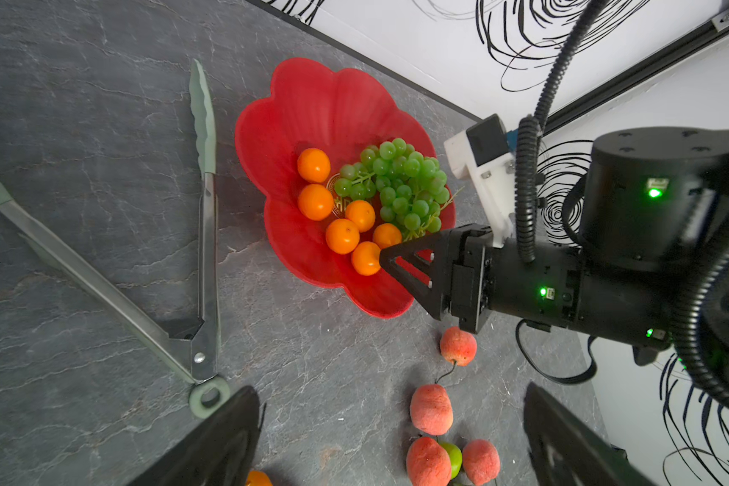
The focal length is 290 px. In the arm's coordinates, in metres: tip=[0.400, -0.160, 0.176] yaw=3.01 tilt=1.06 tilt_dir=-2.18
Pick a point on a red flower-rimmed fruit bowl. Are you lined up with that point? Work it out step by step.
Red flower-rimmed fruit bowl: at (306, 109)
Spot straight below the gripper: (246, 385)
Gap right in the image ≈ 0.004 m
Gap up in the image ≈ 0.236 m
Image right, in the arm's axes = (cos(yaw), sin(yaw)) = (cos(3.01), sin(3.01)) = (-0.991, 0.131)
Image up, in the arm's axes = (-sin(yaw), cos(yaw)) = (-0.131, -0.991)
Move = gap right × image right + gap up × image up = 0.004 × (-0.991, 0.131) + 0.236 × (-0.131, -0.991) = (-0.035, -0.233) m
Target = tip + move = (0.400, -0.160) + (-0.035, -0.233) = (0.365, -0.393) m
Length of the move = √((-0.035)² + (-0.233)²) = 0.236 m
Lined up (within 0.02 m)? 0.236 ≥ 0.02, so no
